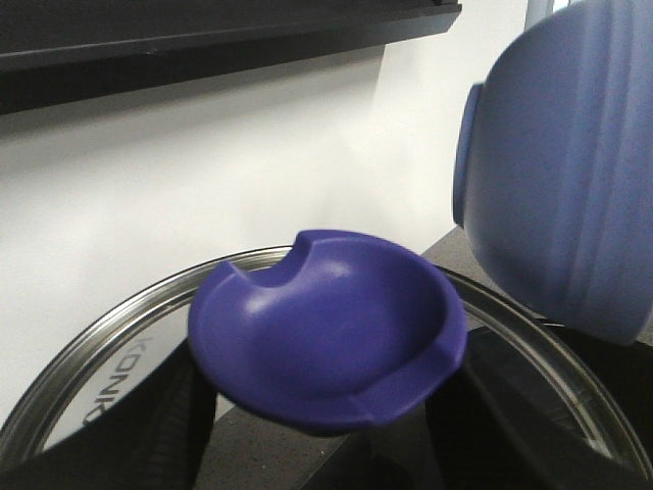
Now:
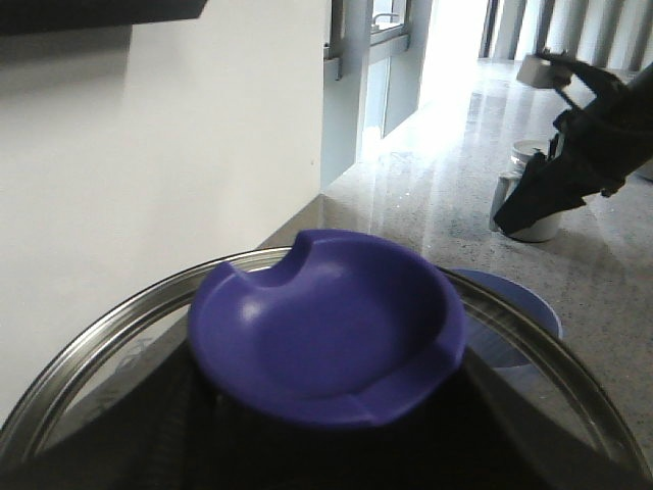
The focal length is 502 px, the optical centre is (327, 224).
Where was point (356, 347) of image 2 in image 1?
moved
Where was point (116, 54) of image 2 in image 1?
[375, 62]
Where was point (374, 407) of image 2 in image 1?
on the gripper
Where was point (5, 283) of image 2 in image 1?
[293, 231]
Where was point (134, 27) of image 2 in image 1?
[388, 39]
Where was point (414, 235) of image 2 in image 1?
hidden
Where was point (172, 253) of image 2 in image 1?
[387, 226]
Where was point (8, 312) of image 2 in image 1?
hidden
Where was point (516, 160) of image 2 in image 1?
out of view
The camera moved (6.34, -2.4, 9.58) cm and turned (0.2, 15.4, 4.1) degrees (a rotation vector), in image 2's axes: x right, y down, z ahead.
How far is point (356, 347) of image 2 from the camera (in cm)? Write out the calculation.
In image 1: it moved, so can't triangulate
Depth ≈ 11.6 cm
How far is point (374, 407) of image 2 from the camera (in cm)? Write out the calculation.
In image 1: it moves with the camera, so can't triangulate
Depth ≈ 9.5 cm
